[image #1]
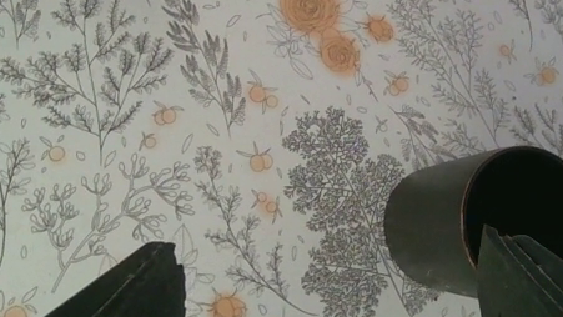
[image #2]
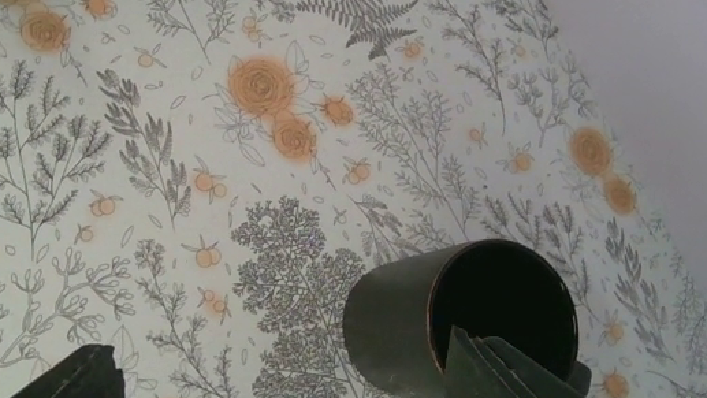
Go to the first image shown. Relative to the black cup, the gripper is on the left.
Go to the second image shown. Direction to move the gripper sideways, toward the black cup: right.
